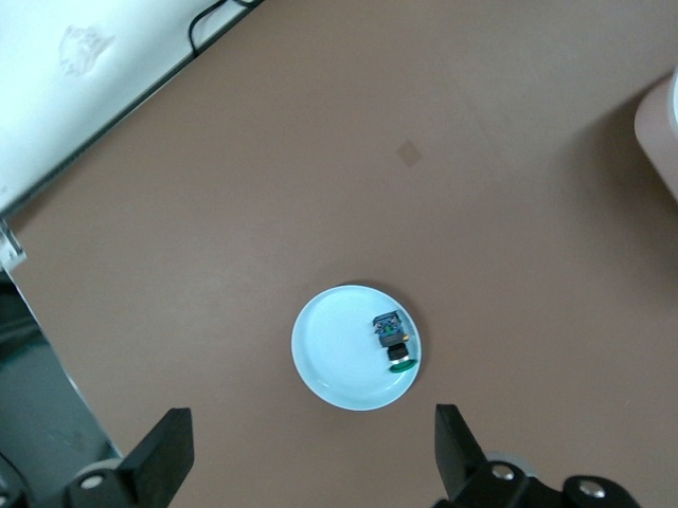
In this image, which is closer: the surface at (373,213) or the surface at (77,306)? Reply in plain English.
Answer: Out of the surface at (373,213) and the surface at (77,306), closest to the camera is the surface at (373,213).
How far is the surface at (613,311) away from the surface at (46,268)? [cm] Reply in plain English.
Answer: Between the surface at (613,311) and the surface at (46,268), the distance is 85.9 centimetres.
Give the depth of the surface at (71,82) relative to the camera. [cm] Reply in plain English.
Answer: The camera depth at the surface at (71,82) is 52.1 centimetres.
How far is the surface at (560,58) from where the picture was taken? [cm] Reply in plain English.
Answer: From where the picture was taken, the surface at (560,58) is about 48.6 centimetres away.
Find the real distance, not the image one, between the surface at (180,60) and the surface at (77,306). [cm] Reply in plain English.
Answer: In the real scene, the surface at (180,60) and the surface at (77,306) are separated by 43.1 centimetres, point to point.
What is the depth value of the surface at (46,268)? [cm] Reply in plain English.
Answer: The z-distance from the camera to the surface at (46,268) is 68.3 centimetres.
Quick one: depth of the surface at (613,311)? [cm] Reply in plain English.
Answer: The surface at (613,311) lies at roughly 51.5 centimetres from the camera.
